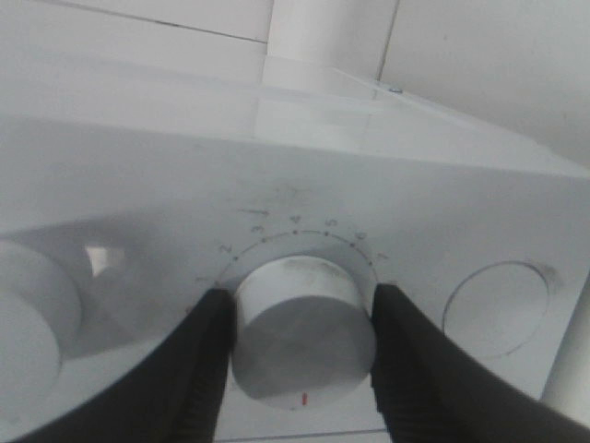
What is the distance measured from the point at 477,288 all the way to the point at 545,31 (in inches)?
5.49

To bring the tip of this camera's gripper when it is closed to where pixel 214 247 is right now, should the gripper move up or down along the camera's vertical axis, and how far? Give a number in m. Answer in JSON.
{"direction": "up", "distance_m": 0.021}

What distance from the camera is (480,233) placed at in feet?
0.415

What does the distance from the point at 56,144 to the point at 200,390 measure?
5.9 cm

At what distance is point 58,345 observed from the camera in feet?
0.321

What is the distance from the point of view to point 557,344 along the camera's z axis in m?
0.151

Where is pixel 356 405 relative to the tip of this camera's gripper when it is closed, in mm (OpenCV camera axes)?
(18, 28, 15)

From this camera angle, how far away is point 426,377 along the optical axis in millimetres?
79

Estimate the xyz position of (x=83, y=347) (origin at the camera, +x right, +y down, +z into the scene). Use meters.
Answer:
(-0.051, 0.034, 0.112)

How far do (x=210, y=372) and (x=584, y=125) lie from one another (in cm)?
16.7

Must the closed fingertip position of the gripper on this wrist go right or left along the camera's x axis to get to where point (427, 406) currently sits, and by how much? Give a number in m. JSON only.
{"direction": "right", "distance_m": 0.021}

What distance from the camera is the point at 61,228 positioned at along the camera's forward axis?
0.339 ft

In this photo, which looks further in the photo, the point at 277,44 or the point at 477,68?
the point at 277,44

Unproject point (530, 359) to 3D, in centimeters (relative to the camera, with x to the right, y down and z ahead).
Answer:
(7.6, 5.0, 15.1)

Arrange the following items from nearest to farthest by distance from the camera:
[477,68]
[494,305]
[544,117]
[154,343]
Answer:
[154,343], [494,305], [544,117], [477,68]

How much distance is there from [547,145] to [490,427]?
0.162 metres

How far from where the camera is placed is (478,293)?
135 millimetres

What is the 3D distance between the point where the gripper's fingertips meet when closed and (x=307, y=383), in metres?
0.016

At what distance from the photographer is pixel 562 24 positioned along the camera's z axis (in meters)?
0.199

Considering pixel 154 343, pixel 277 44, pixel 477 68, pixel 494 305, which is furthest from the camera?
pixel 277 44

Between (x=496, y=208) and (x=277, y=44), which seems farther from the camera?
(x=277, y=44)

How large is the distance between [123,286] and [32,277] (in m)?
0.019

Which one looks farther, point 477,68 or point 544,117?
point 477,68

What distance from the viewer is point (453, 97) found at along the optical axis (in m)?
0.270

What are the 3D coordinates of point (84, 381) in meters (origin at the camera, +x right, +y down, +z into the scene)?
(-0.052, 0.044, 0.115)

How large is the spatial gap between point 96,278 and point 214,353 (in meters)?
0.036

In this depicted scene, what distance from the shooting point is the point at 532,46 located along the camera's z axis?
0.214 m
